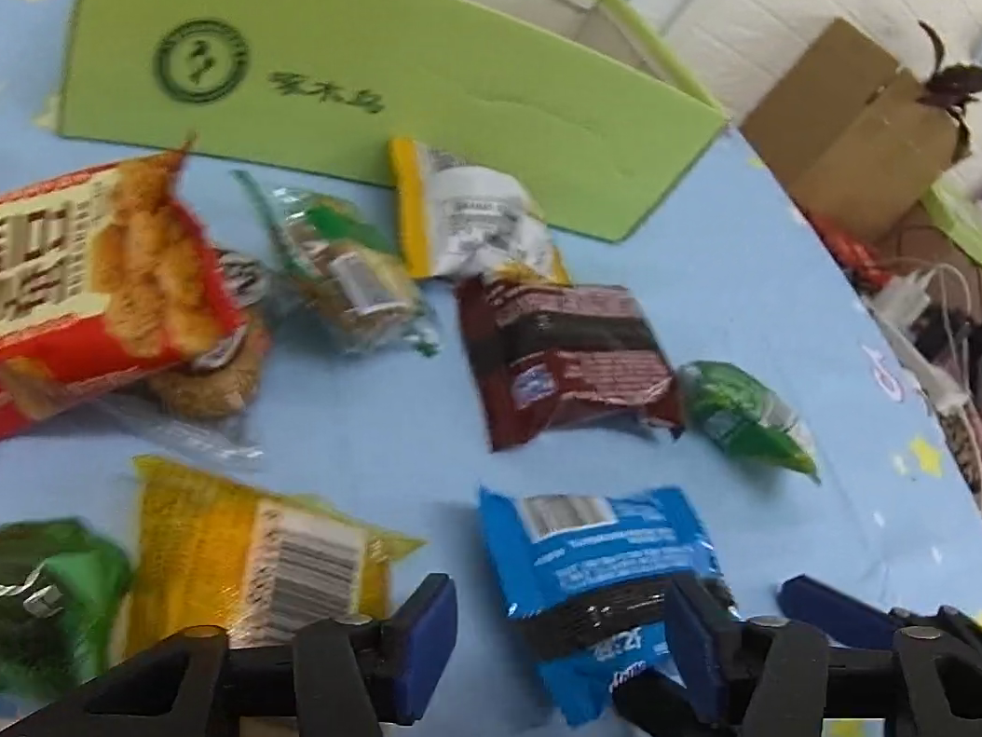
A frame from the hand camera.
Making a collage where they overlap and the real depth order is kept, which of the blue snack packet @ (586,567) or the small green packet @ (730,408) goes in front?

The blue snack packet

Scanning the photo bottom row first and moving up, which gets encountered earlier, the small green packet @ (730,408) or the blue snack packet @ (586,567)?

The blue snack packet

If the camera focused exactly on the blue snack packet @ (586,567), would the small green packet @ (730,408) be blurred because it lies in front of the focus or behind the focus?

Behind the focus

